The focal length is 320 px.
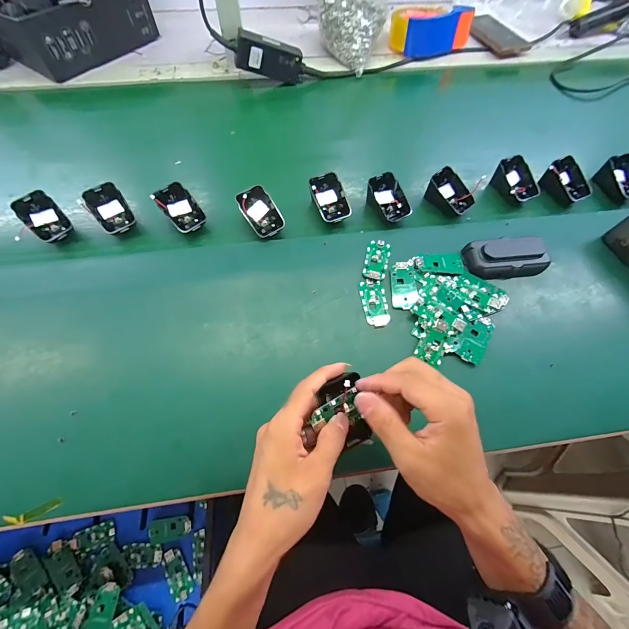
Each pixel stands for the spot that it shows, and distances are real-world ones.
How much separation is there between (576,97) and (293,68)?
578 millimetres

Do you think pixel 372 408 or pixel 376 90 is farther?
pixel 376 90

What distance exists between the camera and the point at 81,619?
42.7cm

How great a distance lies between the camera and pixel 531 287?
42.3 centimetres

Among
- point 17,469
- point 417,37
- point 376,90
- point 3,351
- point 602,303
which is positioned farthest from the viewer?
point 376,90

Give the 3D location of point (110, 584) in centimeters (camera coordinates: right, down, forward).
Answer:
(-28.7, 37.9, 44.9)

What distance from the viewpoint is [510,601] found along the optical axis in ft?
0.817

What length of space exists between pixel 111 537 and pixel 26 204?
49.0 centimetres

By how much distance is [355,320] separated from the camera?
0.393 meters

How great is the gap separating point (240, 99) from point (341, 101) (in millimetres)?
219

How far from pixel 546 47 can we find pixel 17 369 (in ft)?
3.778

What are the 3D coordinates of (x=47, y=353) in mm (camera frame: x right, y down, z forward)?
(-306, 45, 365)

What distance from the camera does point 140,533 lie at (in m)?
0.489

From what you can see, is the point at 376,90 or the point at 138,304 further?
the point at 376,90

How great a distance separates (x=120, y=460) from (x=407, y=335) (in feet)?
1.117

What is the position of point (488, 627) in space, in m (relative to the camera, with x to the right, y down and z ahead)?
(0.126, 0.226, 0.231)

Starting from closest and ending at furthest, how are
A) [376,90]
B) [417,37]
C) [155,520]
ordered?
[155,520] < [417,37] < [376,90]

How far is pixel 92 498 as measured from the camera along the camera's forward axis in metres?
0.308

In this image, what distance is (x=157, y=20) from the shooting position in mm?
655

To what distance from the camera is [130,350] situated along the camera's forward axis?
37.2 centimetres

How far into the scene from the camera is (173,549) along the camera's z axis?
1.562 ft

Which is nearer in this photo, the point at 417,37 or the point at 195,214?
the point at 195,214

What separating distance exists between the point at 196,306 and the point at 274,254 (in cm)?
12.0
